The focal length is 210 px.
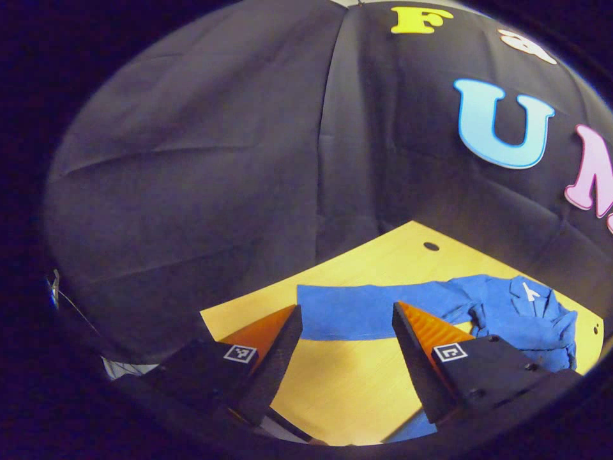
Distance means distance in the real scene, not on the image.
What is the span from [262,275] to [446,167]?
723 mm

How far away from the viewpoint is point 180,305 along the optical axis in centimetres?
56.5

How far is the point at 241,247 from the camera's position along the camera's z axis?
0.625 meters

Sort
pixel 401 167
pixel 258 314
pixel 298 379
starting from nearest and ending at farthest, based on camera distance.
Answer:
pixel 298 379
pixel 258 314
pixel 401 167

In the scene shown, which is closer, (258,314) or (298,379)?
(298,379)

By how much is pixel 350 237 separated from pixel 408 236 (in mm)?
283

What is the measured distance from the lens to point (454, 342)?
0.064 m

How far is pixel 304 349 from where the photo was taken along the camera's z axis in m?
0.249

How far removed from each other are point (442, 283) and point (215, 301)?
68.5 centimetres

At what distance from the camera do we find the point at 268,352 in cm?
8.4

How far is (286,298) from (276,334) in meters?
0.255

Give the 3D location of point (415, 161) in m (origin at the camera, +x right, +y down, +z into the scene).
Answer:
(0.338, -0.256, 0.555)

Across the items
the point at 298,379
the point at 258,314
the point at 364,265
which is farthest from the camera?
the point at 364,265

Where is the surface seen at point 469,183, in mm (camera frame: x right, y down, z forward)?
(462, -165, 438)

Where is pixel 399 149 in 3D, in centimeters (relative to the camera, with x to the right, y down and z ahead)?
(29.6, -31.0, 58.2)

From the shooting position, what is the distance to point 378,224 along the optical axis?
0.766m

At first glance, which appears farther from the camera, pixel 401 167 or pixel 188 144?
pixel 401 167

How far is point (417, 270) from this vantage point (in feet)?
1.327

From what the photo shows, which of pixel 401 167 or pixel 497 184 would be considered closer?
pixel 497 184

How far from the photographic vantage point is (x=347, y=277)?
0.392 meters

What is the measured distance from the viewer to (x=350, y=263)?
1.427ft

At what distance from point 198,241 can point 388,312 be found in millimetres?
539

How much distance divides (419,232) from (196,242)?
26.93 inches
